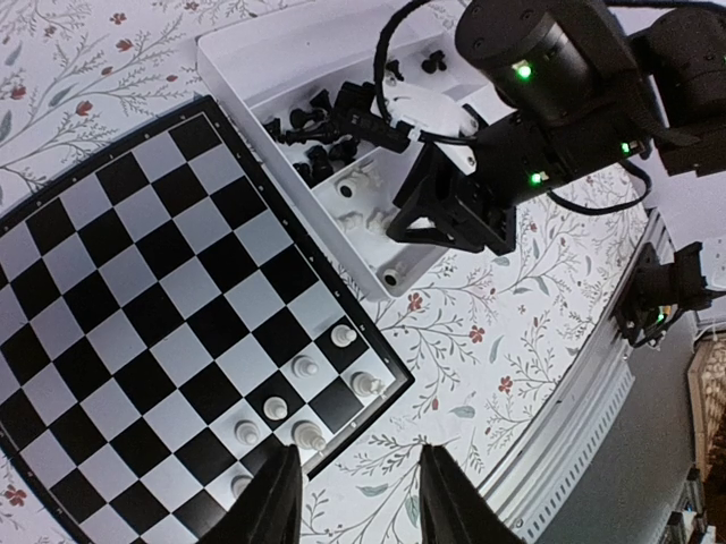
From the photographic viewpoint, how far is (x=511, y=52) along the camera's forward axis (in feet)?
0.44

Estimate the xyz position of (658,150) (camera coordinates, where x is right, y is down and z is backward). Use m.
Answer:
(0.151, -0.059, -0.150)

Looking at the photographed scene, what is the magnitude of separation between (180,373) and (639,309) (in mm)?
575

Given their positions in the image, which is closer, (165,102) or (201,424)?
(201,424)

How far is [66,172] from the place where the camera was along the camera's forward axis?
0.22 meters

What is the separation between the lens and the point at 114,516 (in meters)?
0.18

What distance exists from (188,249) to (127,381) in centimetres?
9.8

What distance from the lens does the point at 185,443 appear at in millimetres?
218

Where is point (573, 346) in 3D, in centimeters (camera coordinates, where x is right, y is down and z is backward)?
(25.2, 9.4, -40.4)

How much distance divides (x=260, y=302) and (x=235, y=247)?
4.2cm

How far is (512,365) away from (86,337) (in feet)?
1.21

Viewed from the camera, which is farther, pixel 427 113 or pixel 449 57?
pixel 449 57

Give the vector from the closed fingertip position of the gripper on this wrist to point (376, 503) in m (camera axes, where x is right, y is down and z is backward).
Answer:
(0.012, 0.142, -0.182)

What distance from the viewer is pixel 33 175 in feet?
0.71

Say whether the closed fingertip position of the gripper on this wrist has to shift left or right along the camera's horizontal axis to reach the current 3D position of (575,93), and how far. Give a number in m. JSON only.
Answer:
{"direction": "right", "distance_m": 0.099}

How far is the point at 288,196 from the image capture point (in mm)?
300

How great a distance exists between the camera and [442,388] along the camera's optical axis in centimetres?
32.2

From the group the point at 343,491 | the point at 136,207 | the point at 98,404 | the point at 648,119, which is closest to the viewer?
the point at 648,119

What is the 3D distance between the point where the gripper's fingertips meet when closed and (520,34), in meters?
0.17

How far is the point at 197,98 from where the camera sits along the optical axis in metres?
0.28

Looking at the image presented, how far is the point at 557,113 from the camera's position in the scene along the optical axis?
161 millimetres

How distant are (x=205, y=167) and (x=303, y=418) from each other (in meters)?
0.19

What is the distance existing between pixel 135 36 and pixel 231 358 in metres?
0.30

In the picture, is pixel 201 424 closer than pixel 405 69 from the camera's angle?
Yes

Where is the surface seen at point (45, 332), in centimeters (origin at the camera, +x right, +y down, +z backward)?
(-20.7, 4.4, -19.4)

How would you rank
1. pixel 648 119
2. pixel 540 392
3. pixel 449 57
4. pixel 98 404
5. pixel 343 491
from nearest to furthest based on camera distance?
pixel 648 119, pixel 98 404, pixel 343 491, pixel 540 392, pixel 449 57

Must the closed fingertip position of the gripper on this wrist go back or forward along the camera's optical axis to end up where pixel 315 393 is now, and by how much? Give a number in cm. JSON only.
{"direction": "forward", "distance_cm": 16.7}
